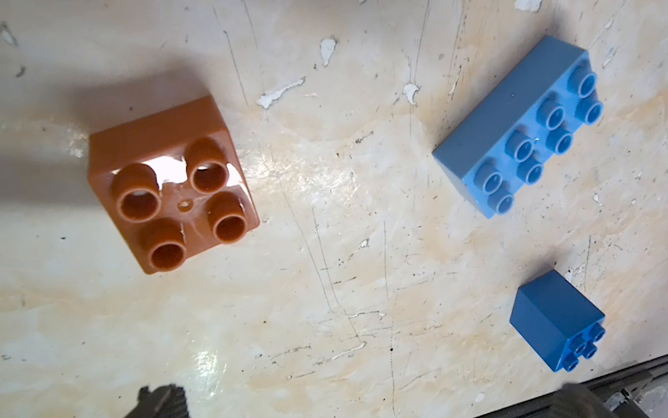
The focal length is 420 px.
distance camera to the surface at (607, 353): 42.4 centimeters
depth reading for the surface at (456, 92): 15.0 centimeters
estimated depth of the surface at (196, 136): 10.0 centimeters
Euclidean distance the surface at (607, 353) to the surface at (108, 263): 47.2 centimeters
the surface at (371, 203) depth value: 16.3 centimeters
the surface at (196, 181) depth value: 10.2 centimeters
